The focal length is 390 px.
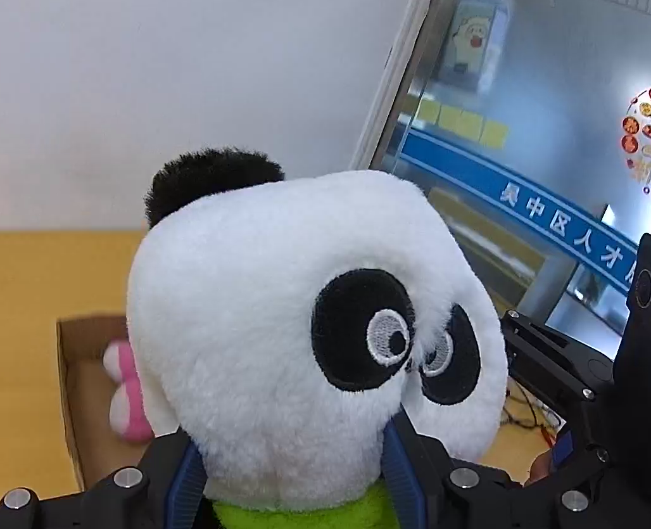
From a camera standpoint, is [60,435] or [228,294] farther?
[60,435]

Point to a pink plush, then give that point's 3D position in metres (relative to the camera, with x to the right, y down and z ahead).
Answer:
[126, 399], at (-0.213, 0.143, 0.360)

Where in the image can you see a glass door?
(579, 114)

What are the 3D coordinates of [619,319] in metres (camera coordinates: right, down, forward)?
(0.671, 0.105, 0.694)

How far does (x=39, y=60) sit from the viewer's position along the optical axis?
529 millimetres

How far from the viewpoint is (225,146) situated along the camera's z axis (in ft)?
2.905

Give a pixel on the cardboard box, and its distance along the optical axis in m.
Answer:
(75, 386), 0.395 m

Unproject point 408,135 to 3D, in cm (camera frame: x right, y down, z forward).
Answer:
(25.9, -40.1, 114.4)

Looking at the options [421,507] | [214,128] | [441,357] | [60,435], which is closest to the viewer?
[421,507]

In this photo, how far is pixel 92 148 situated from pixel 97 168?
49 mm

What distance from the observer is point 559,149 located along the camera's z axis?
0.794 meters

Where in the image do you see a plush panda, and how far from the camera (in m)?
(294, 329), 0.096 m

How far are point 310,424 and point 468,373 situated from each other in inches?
2.27

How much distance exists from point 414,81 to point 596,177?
0.602 meters

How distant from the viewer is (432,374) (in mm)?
113

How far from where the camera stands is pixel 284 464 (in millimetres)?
92

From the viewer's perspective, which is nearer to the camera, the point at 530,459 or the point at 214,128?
the point at 530,459

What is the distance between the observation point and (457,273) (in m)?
0.123

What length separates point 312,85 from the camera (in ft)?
3.050

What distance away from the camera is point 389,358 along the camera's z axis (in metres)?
0.104

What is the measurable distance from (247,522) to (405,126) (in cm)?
119.1
